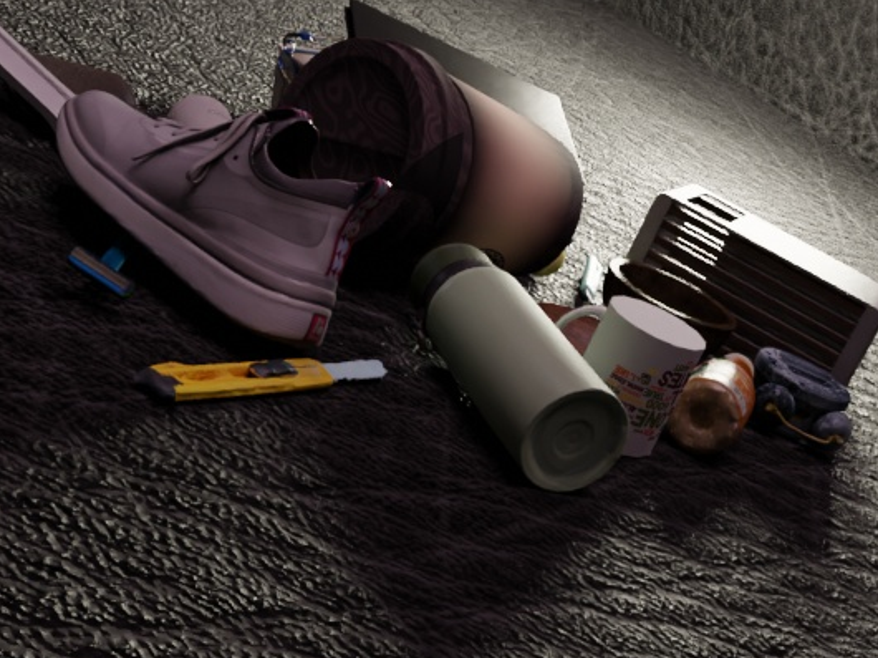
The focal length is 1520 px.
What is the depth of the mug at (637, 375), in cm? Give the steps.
Opposite edges: (691, 327), (621, 455)
True size across the line of sight ~ 10.4 cm
Size in the image = sqrt((691 - 621)**2 + (455 - 327)**2) = 146 px
Depth = focal length * true size / size in the image = 1520 * 10.4 / 146 = 108.3 cm
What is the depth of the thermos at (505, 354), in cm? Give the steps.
Opposite edges: (432, 249), (602, 477)
True size across the line of sight ~ 19.2 cm
Size in the image = sqrt((602 - 432)**2 + (477 - 249)**2) = 284 px
Depth = focal length * true size / size in the image = 1520 * 19.2 / 284 = 102.8 cm
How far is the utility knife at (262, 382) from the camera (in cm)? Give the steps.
Opposite edges: (138, 382), (387, 372)
True size across the line of sight ~ 14.9 cm
Size in the image = sqrt((387 - 138)**2 + (382 - 372)**2) = 249 px
Depth = focal length * true size / size in the image = 1520 * 14.9 / 249 = 91.0 cm
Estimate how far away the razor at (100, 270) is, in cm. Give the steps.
Opposite edges: (67, 259), (127, 259)
True size across the line of sight ~ 3.7 cm
Size in the image = 127 - 67 = 60 px
Depth = focal length * true size / size in the image = 1520 * 3.7 / 60 = 93.7 cm
